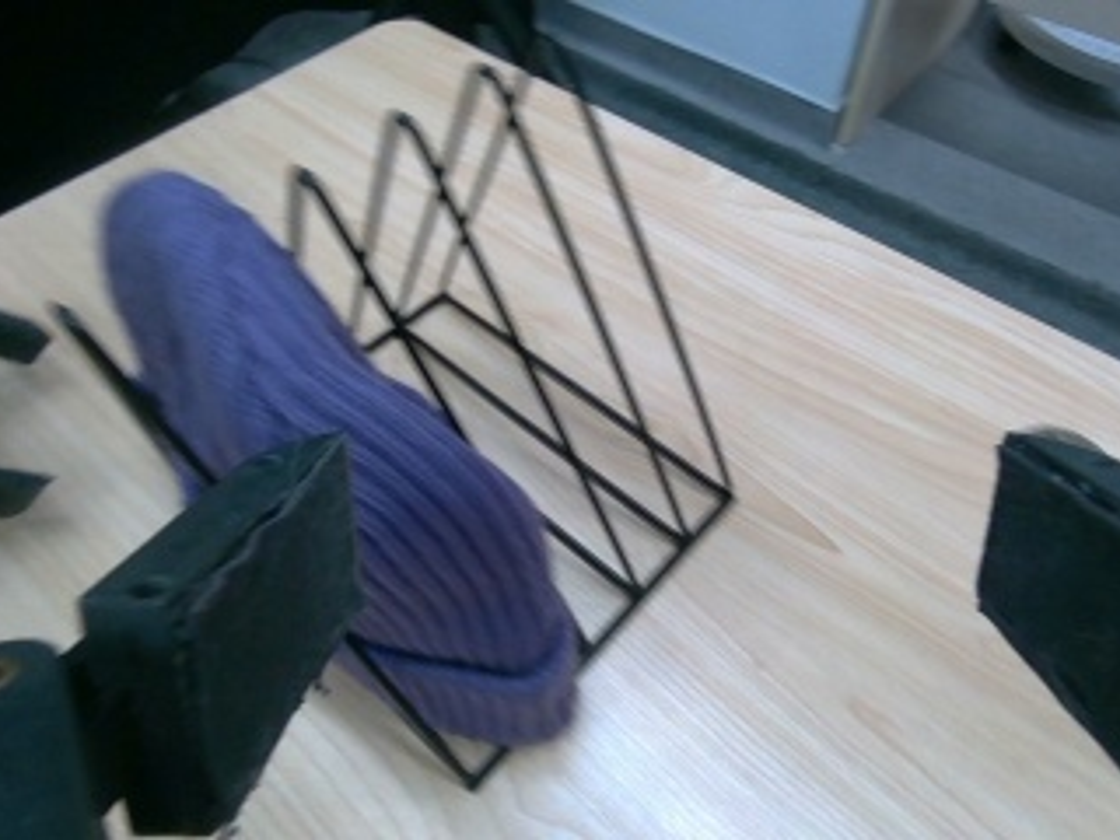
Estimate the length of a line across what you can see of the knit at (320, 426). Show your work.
Physical size ≈ 20.4 cm
Opposite edges: (120, 193), (569, 716)
Size in pixels = √((569 − 120)² + (716 − 193)²) = 689 px
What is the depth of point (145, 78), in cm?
138.9
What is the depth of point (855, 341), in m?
0.392
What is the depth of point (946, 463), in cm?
34.9
